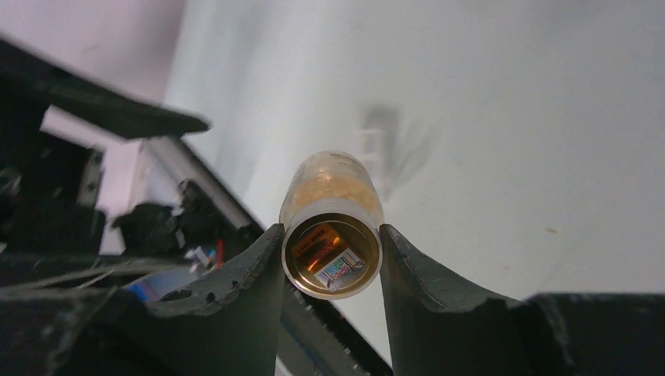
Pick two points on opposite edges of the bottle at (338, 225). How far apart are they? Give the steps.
True size ≈ 3.7 cm
Opposite edges: (285, 225), (379, 225)
Size in the image = 379 − 285 = 94 px
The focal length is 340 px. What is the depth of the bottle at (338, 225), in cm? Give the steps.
Depth = focal length × true size / size in the image = 340 × 3.7 / 94 = 13.4 cm
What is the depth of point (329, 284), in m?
0.13
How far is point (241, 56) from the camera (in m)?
0.51
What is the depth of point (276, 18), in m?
0.46
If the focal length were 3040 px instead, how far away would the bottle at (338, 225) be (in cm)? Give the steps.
Depth = focal length × true size / size in the image = 3040 × 3.7 / 94 = 119.7 cm
